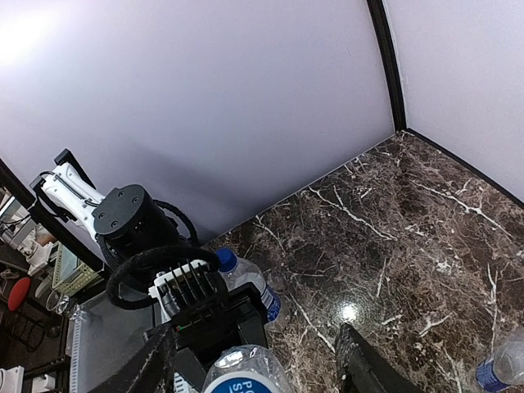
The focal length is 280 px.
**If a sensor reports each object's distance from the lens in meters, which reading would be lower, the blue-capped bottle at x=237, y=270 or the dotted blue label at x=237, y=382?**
the dotted blue label

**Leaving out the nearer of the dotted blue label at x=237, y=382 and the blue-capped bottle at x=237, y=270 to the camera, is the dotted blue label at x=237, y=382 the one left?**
no

